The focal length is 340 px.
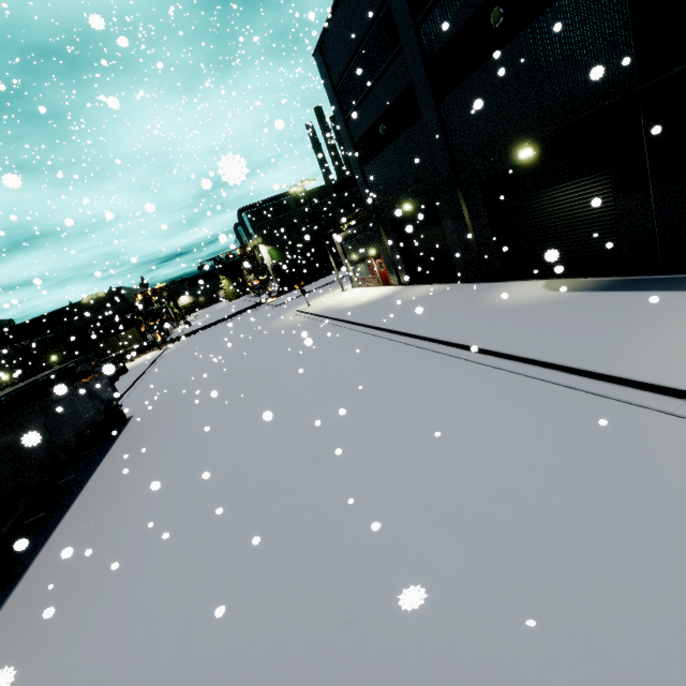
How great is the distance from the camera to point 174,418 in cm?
1582

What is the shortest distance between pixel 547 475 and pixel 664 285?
751 cm

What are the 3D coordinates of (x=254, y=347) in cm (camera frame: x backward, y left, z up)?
(-2444, 630, -34)

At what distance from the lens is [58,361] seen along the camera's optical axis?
33.0 metres

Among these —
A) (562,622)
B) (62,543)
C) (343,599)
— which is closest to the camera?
(562,622)

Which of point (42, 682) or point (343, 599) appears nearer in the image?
point (343, 599)

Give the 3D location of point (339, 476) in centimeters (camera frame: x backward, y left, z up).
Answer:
(-729, 8, -284)

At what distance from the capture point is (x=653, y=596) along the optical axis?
3518 mm

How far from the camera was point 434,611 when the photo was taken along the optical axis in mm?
4164

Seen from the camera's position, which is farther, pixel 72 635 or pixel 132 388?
pixel 132 388

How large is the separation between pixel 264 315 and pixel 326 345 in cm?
2527

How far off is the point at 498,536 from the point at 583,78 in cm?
1202

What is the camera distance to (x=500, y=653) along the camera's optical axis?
3564 millimetres

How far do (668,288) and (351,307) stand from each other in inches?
652

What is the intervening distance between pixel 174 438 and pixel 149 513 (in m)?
4.82

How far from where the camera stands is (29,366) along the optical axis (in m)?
28.0

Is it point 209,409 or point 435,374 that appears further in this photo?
point 209,409

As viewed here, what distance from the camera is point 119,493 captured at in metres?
10.6

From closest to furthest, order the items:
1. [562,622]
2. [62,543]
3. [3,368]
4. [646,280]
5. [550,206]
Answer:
[562,622] → [62,543] → [646,280] → [550,206] → [3,368]

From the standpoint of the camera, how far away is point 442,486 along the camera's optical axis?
596 cm

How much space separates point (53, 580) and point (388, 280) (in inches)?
898

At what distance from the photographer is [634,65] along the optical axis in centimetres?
853

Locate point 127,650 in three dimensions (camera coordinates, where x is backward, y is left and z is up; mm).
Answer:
(-5309, 3343, -4753)
